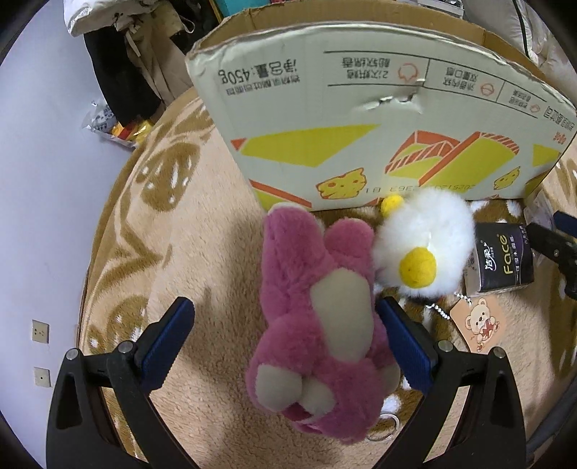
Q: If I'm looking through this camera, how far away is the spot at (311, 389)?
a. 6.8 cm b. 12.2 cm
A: a
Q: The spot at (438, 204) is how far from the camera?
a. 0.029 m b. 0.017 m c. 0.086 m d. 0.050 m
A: c
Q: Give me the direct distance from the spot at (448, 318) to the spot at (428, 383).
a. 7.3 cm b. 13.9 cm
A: a
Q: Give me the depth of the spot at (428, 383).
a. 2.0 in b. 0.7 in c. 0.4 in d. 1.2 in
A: a
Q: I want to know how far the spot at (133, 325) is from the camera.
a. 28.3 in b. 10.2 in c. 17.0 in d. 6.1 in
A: d
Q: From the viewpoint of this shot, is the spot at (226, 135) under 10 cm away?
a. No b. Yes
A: b
